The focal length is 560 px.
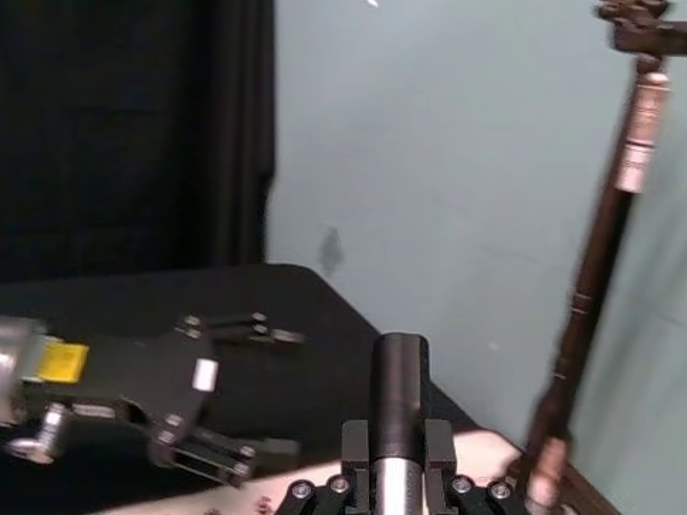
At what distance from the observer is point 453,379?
2.326 ft

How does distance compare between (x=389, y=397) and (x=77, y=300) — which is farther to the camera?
(x=77, y=300)

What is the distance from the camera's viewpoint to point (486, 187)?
628 mm

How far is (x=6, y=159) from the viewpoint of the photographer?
0.899 metres

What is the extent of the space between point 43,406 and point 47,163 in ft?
2.376

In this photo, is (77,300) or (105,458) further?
(77,300)

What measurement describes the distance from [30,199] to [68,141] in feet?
0.376

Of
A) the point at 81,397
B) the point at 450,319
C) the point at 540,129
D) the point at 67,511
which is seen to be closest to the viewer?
the point at 81,397

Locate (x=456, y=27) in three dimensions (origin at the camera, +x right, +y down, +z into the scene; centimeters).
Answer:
(13.3, -26.9, 64.9)

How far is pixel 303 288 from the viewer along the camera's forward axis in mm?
755

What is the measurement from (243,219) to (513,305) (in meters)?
0.602

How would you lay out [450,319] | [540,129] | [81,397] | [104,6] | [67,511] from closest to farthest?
[81,397] → [67,511] → [540,129] → [450,319] → [104,6]

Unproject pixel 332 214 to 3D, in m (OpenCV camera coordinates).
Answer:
(-0.017, -0.071, 0.935)

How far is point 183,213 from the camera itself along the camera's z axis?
42.93 inches

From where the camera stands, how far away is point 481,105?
0.622 metres

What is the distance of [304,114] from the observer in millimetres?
991

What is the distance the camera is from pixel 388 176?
0.790 m

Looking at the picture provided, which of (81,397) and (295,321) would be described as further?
(295,321)

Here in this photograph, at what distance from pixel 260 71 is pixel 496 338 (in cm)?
63.3

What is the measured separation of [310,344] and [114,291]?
26.0 cm

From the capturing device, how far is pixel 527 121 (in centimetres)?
56.9

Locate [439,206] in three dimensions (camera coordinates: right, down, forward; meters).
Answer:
(0.121, -0.064, 0.700)

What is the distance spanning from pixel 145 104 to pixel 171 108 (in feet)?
0.145
